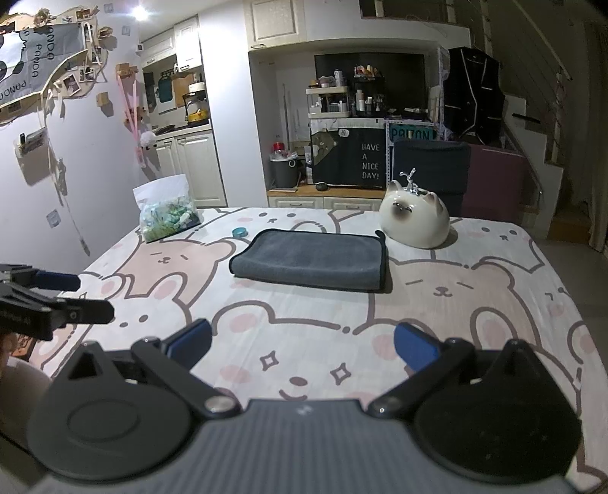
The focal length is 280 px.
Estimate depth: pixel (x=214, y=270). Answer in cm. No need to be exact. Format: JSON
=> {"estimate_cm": 58}
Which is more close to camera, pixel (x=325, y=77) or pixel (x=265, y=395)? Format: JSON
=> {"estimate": "pixel (x=265, y=395)"}
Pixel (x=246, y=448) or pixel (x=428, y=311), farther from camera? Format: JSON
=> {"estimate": "pixel (x=428, y=311)"}
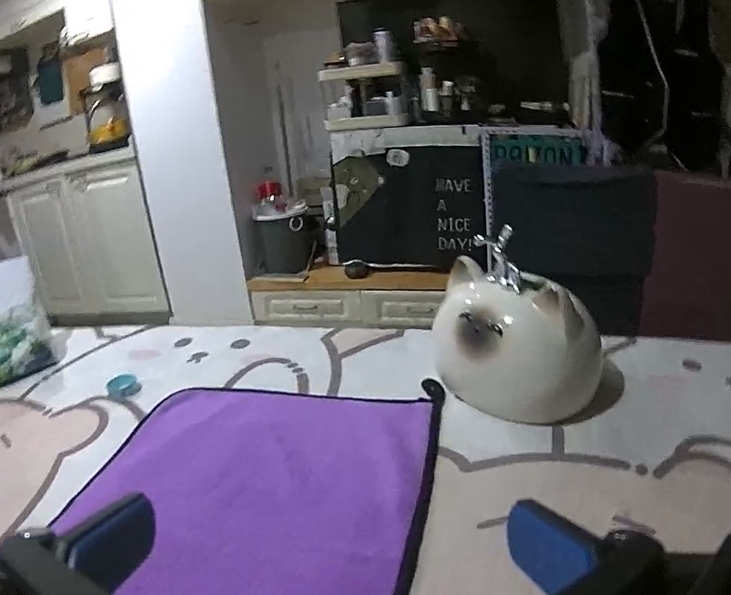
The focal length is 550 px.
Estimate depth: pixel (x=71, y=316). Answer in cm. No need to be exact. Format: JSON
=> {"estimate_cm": 269}
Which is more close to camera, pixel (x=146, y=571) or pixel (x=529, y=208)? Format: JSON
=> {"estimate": "pixel (x=146, y=571)"}
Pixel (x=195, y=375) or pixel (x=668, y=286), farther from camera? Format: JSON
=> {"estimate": "pixel (x=668, y=286)"}
